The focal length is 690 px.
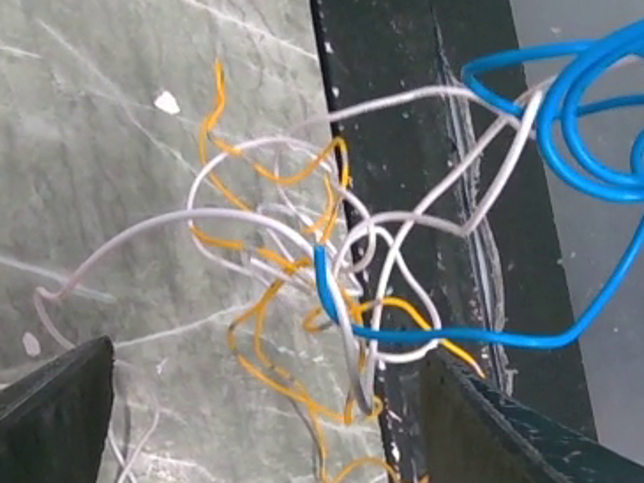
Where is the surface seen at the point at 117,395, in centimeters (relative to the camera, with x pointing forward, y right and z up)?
(24.3, -7.4, -5.6)

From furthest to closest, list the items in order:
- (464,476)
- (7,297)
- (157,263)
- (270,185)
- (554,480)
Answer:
(270,185), (157,263), (7,297), (464,476), (554,480)

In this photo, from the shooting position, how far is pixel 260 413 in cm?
26.7

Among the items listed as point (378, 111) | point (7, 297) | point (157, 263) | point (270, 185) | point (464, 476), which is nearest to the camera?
point (464, 476)

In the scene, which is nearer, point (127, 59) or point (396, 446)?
point (127, 59)

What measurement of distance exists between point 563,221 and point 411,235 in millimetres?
93

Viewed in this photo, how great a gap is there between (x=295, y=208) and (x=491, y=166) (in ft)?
0.355

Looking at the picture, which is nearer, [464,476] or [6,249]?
[464,476]

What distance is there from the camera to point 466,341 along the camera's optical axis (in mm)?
316

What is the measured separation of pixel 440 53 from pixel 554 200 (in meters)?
0.094

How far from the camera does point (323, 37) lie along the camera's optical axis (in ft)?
1.031

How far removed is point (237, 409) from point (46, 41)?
0.513 ft

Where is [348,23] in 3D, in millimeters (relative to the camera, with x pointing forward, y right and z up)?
(321, 12, 99)

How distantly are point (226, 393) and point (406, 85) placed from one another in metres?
0.166

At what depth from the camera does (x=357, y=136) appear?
31.2cm

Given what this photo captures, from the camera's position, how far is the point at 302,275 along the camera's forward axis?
28.6 centimetres

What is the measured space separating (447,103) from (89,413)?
0.838 ft

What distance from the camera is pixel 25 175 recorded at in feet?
0.798

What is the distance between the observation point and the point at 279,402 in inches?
10.68

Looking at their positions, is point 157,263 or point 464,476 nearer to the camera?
point 464,476

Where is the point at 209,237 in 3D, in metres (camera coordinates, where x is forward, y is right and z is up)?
(0.271, -0.045, 0.002)

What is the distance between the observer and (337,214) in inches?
11.82

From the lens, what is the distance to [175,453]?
248mm
